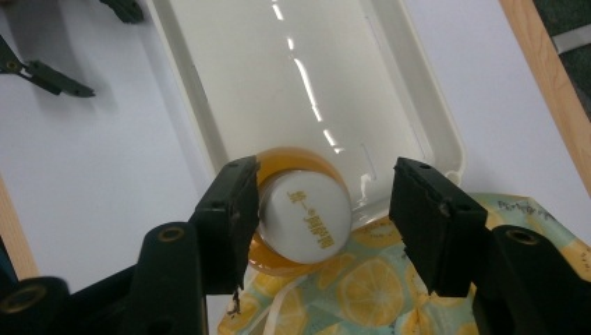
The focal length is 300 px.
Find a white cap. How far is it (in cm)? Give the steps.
Location: (304, 212)
Endpoints: (305, 172), (305, 263)
Span in the image = 263 - 172 = 91 px
True span ≈ 3.3 cm
Distance from the camera = focal length * true span / span in the image = 300 * 3.3 / 91 = 10.9 cm
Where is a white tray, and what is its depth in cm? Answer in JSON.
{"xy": [304, 74], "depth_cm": 27.7}
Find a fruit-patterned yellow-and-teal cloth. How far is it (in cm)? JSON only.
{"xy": [361, 296], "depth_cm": 18.9}
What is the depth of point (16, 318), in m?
0.048
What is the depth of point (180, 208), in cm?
24.7
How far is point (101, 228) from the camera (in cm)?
23.5
